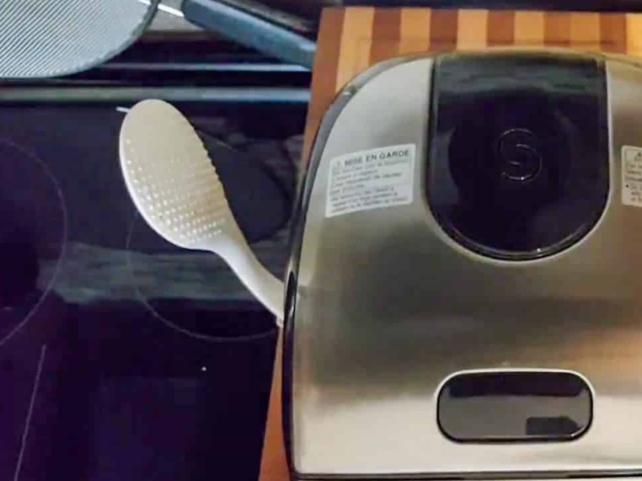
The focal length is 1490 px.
depth to the white plastic rice paddle at (185, 195): 798 mm
